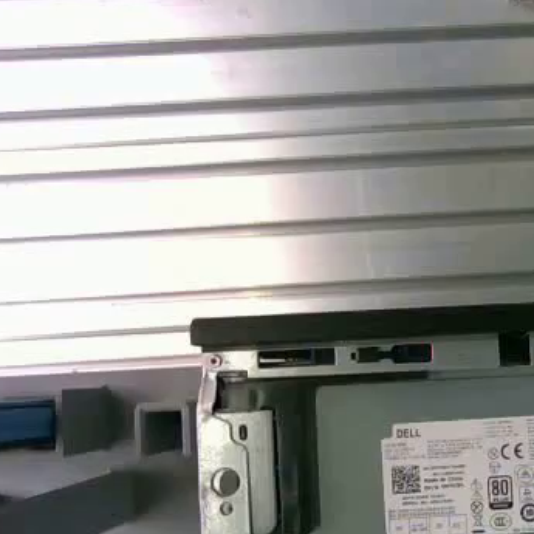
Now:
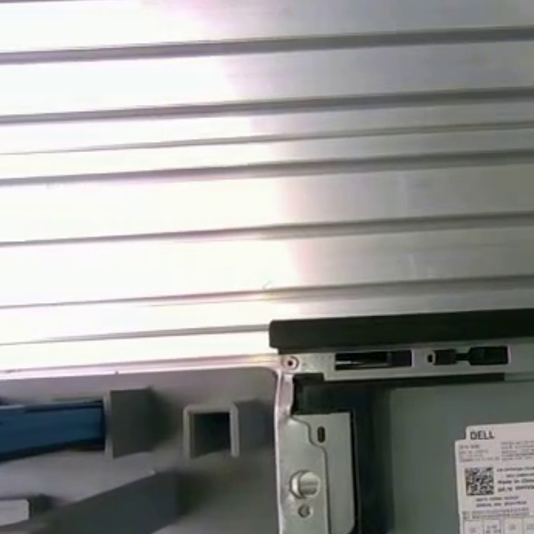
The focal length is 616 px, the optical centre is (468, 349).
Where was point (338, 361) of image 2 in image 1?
[261, 359]
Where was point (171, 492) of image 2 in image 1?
[126, 491]
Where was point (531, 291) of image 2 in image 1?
[489, 290]
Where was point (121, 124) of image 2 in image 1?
[79, 123]
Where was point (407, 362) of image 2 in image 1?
[331, 360]
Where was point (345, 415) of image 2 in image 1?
[268, 413]
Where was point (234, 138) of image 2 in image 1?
[192, 137]
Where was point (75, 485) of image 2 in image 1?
[27, 483]
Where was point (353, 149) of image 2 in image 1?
[311, 148]
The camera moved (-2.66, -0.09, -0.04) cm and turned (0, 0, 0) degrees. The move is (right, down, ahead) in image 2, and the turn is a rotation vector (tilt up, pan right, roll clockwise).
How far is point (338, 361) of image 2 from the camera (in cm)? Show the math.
Same point in image 1: (261, 359)
Lens distortion: small
Corrected for the turn = (261, 359) rotated by (0, 0, 0) degrees = (261, 359)
Parallax in x = 261 - 338 = -77 px
Pixels from centre = 261 - 468 = -207 px
Depth = (focal length × move right - pixels from centre × move ahead) / parallax = (616 × (-2.66) - (-207) × (-0.04)) / (-77) = (-1638.56 - 8.28) / (-77) = -1646.84 / (-77) = 21.4 cm
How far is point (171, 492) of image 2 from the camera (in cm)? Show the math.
Same point in image 1: (126, 491)
Lens distortion: small
Corrected for the turn = (126, 491) rotated by (0, 0, 0) degrees = (126, 491)
Parallax in x = 126 - 171 = -45 px
Pixels from centre = 126 - 468 = -342 px
Depth = (focal length × move right - pixels from centre × move ahead) / parallax = (616 × (-2.66) - (-342) × (-0.04)) / (-45) = (-1638.56 - 13.68) / (-45) = -1652.24 / (-45) = 36.7 cm
